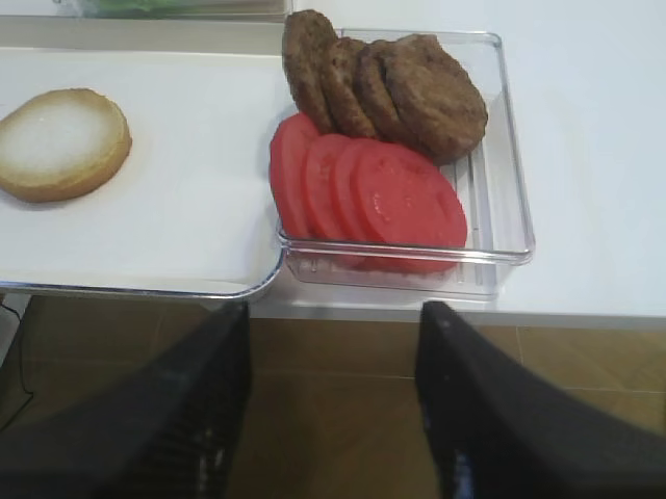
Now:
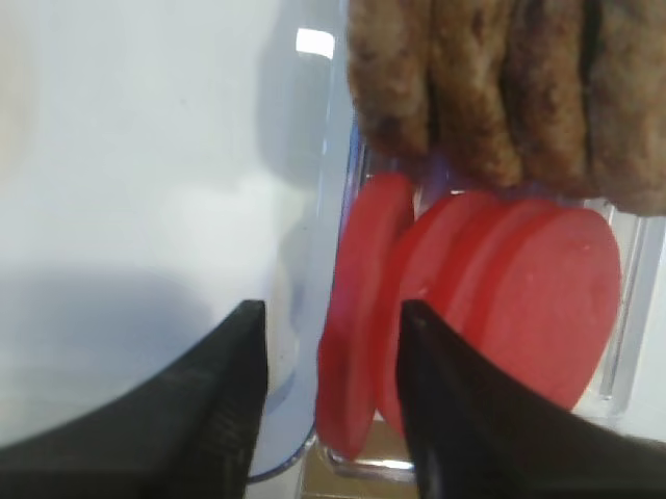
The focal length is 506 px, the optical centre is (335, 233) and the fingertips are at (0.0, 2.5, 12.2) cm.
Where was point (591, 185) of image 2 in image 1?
[407, 129]
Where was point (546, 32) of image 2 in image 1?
[363, 66]
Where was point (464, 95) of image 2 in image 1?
[334, 86]
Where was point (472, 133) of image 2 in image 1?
[341, 102]
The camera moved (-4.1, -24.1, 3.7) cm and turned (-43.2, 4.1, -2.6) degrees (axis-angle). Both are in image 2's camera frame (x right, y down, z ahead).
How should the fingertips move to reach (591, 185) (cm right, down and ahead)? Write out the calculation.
In image 1: (407, 129)
Lens distortion: small
With the camera's turn undone = (407, 129) rotated by (43.2, -4.1, 2.6) degrees = (425, -472)
Parallax in y = -472 - 185 = -657 px
Pixels from centre = -472 - 233 = -705 px
Depth = (focal length * move down - pixels from centre * move ahead) / parallax = (506 * (-24.1) - (-705) * 3.7) / (-657) = (-12194.6 - (-2608.5)) / (-657) = -9586.1 / (-657) = 14.6 cm
Right of the camera = (x - centre x) * depth / focal length = (591 - 335) * 14.6 / 506 = 7.4 cm
Down from the camera = (y - centre y) * depth / focal length = (185 - 233) * 14.6 / 506 = -1.4 cm
From the fingertips = (right, down, depth) - fingertips = (7.4, -1.4, 14.6) - (0.0, 2.5, 12.2) = (7.4, -3.9, 2.4) cm
Between the fingers? no
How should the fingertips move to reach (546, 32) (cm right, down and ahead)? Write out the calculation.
In image 1: (363, 66)
Lens distortion: small
With the camera's turn undone = (363, 66) rotated by (43.2, -4.1, 2.6) degrees = (364, -692)
Parallax in y = -692 - 32 = -724 px
Pixels from centre = -692 - 233 = -925 px
Depth = (focal length * move down - pixels from centre * move ahead) / parallax = (506 * (-24.1) - (-925) * 3.7) / (-724) = (-12194.6 - (-3422.5)) / (-724) = -8772.1 / (-724) = 12.1 cm
Right of the camera = (x - centre x) * depth / focal length = (546 - 335) * 12.1 / 506 = 5.0 cm
Down from the camera = (y - centre y) * depth / focal length = (32 - 233) * 12.1 / 506 = -4.8 cm
From the fingertips = (right, down, depth) - fingertips = (5.0, -4.8, 12.1) - (0.0, 2.5, 12.2) = (5.0, -7.3, -0.1) cm
Between the fingers? no
